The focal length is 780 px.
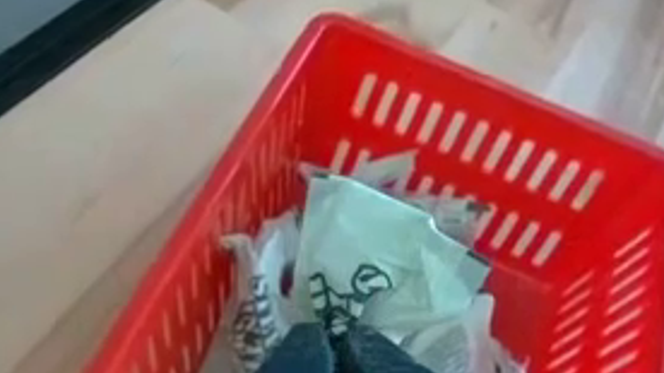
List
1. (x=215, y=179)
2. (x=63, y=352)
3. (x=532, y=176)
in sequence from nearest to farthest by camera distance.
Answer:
(x=215, y=179), (x=63, y=352), (x=532, y=176)

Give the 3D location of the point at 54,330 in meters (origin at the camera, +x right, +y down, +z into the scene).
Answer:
(-0.075, 0.039, 0.206)

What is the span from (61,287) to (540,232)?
0.143 m

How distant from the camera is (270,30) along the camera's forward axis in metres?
0.305

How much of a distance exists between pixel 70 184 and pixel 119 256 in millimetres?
31

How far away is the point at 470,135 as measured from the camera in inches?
9.17

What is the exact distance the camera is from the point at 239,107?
276mm

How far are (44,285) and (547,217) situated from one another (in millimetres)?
149

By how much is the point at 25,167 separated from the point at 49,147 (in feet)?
0.035

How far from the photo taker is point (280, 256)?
0.191 meters

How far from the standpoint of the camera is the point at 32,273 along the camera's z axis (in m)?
0.216

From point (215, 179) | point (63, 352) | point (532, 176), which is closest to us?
point (215, 179)

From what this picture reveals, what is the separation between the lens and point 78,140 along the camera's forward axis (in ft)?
0.820

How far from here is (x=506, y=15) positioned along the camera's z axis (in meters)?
0.347

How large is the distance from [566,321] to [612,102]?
124 millimetres

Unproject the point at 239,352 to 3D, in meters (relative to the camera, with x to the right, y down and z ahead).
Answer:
(-0.023, 0.041, 0.193)

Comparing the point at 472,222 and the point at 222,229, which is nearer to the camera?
the point at 222,229

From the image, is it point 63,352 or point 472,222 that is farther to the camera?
point 472,222

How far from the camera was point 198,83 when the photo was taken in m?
0.278

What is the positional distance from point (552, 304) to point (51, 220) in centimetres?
15.4

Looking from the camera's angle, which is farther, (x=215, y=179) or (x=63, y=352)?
(x=63, y=352)

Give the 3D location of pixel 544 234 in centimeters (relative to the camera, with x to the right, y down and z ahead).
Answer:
(6.5, 1.5, 24.5)

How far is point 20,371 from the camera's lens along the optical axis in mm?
197
